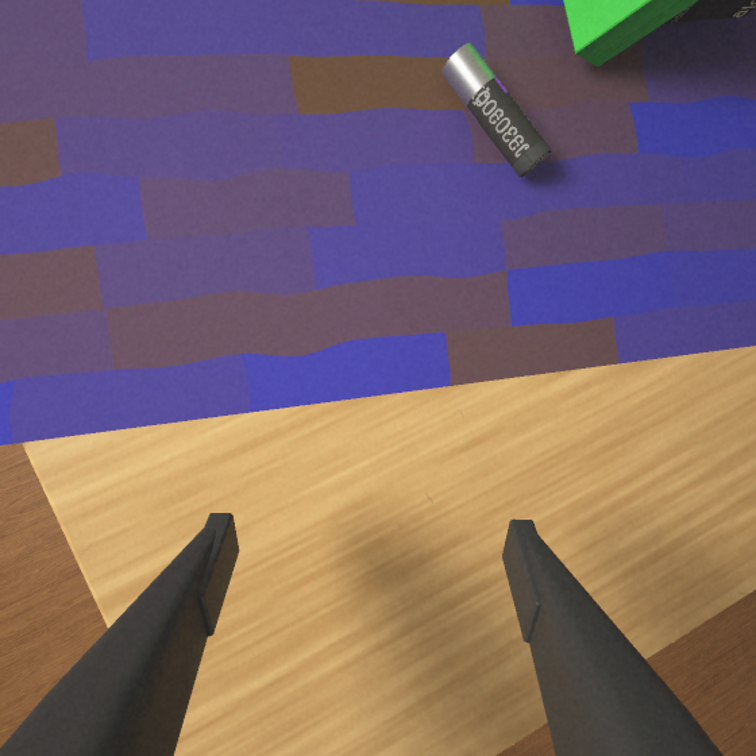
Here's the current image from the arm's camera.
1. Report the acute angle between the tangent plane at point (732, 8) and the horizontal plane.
approx. 90°
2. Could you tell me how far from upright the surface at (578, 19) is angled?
approx. 30°
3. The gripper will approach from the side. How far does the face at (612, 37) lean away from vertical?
approx. 0°
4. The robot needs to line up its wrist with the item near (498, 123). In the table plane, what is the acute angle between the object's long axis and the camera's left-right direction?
approx. 51°
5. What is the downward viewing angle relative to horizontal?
approx. 80°
